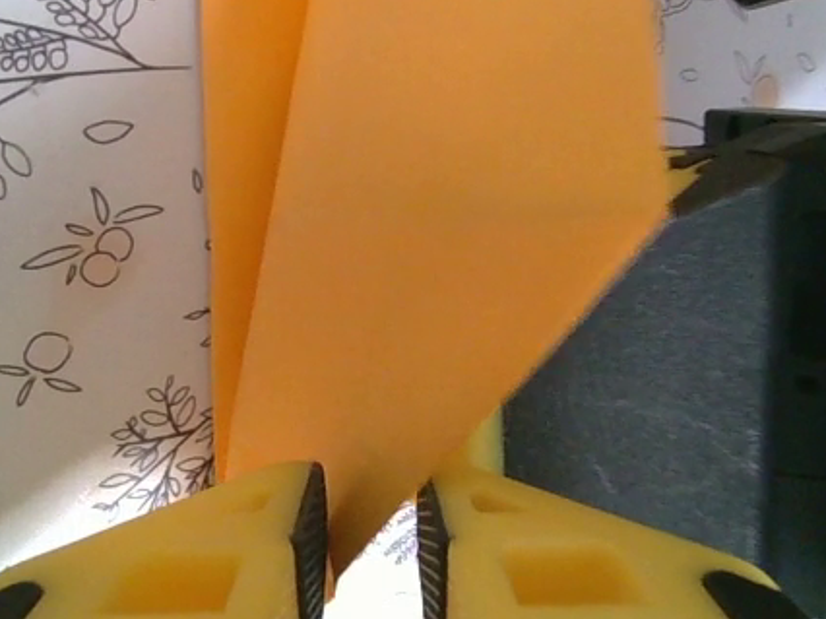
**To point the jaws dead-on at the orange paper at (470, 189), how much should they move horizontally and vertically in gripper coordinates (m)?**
Right: 0.011m / up: 0.037m.

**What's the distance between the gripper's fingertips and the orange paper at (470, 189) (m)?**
Approx. 0.040m.

